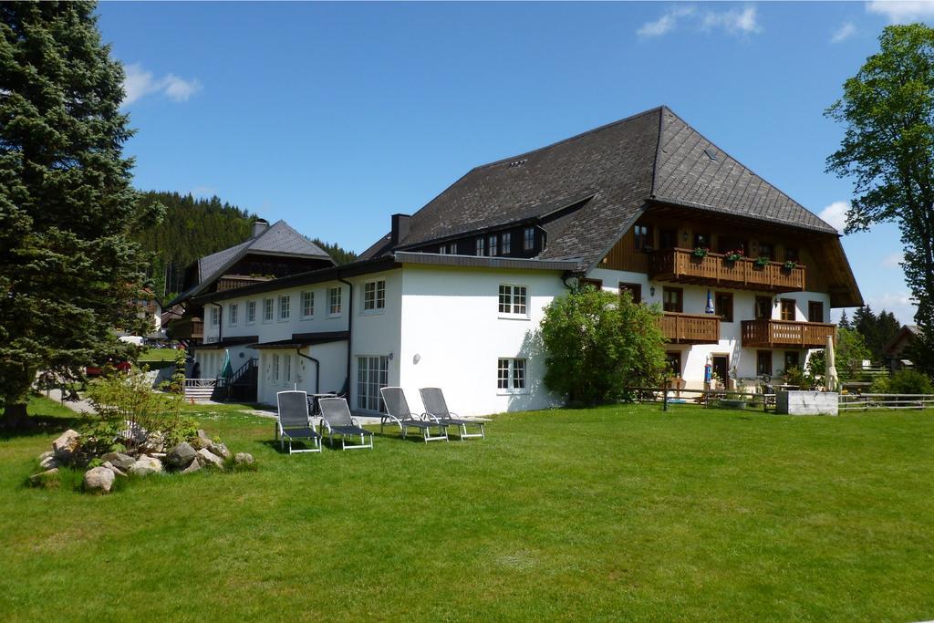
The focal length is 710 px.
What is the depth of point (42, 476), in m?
9.84
